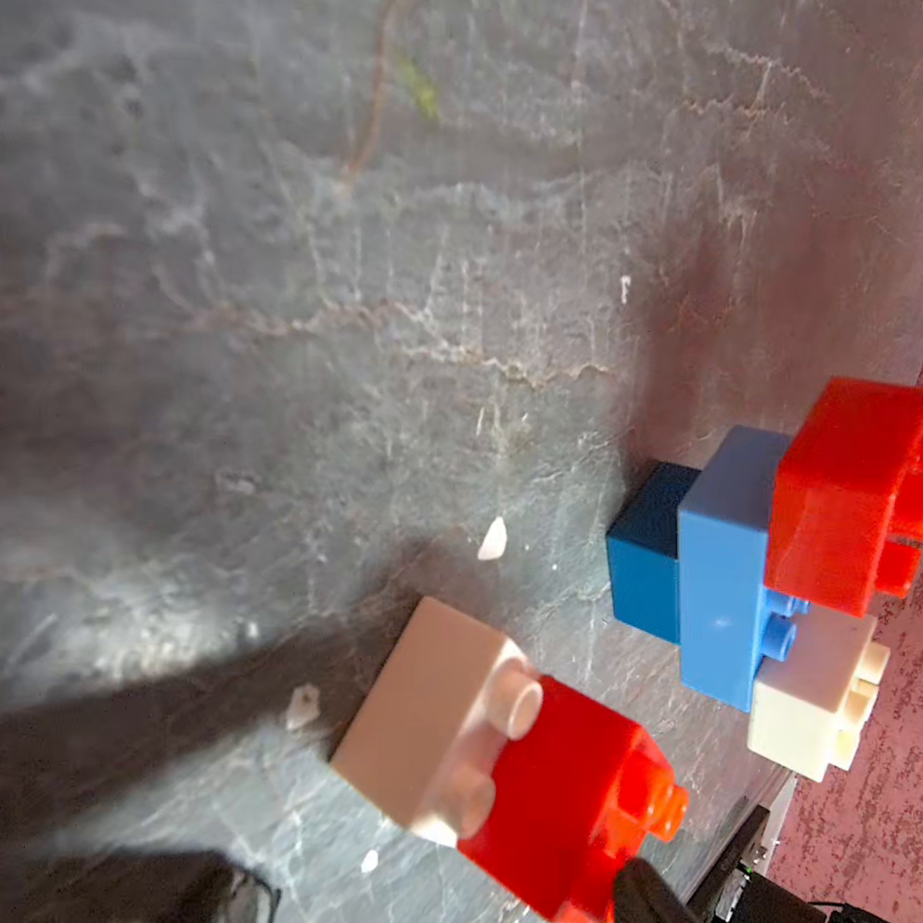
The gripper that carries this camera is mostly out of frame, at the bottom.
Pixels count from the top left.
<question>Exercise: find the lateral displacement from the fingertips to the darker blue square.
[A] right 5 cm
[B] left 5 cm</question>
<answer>A</answer>
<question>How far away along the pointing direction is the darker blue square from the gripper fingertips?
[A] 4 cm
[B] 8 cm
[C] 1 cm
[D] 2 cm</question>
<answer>B</answer>
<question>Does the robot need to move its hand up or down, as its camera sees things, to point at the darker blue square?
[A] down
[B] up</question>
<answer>B</answer>
